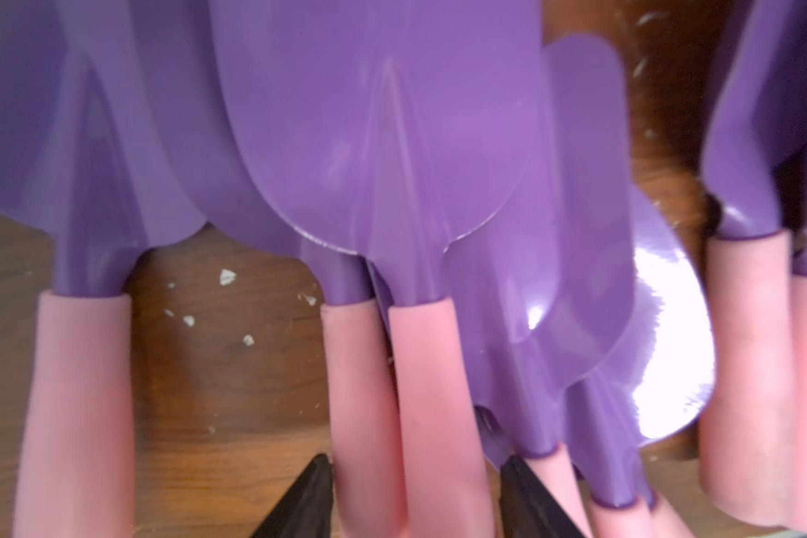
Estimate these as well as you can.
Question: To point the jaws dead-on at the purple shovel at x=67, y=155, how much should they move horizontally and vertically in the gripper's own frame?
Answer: left: 8.6 cm and up: 7.8 cm

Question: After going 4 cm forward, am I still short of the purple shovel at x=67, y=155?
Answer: nope

